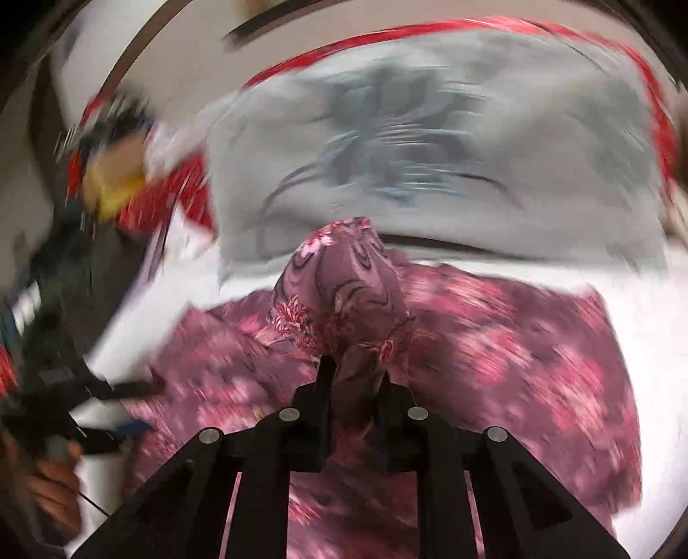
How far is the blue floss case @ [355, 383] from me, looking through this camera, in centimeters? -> Not in frame.
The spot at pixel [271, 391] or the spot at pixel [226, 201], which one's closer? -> The spot at pixel [271, 391].
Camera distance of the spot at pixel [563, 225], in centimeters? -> 18.7 cm.
